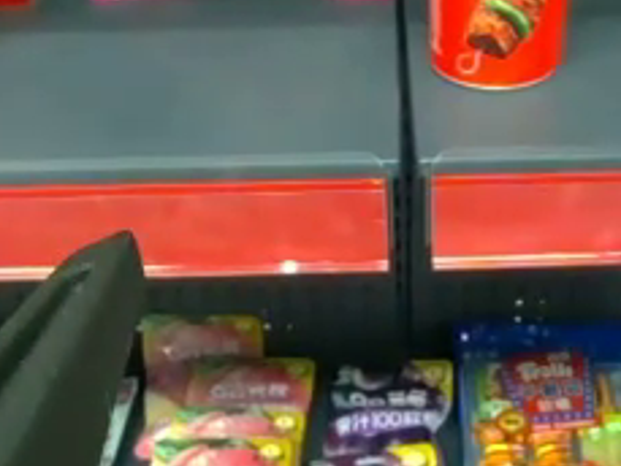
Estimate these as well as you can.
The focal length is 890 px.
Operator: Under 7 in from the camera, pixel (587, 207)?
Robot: No
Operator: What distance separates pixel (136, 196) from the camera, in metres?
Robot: 0.381 m
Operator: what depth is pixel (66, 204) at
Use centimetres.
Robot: 38.6 cm
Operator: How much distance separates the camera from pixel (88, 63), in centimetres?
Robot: 47.2 cm
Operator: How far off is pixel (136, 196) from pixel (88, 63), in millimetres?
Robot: 121 mm
